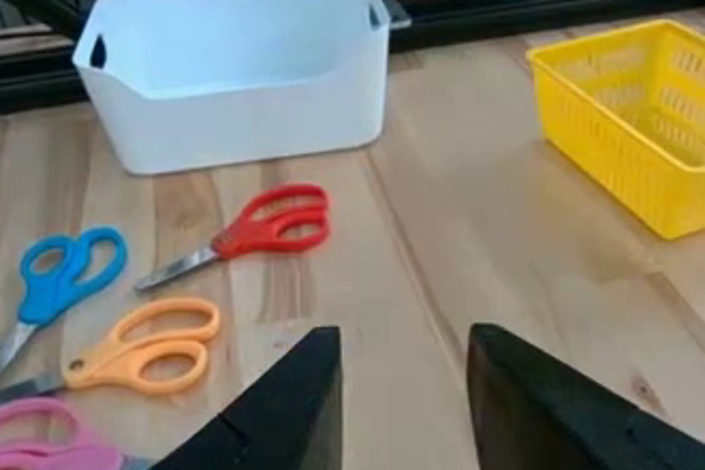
1. What advance is still needed to bring the fingertips level with the scissors located at x=253, y=236?
About 27.7 centimeters, forward only.
2. How much do the fingers need to go left or right to get in line with the scissors located at x=253, y=236?
About 6.7 centimeters left.
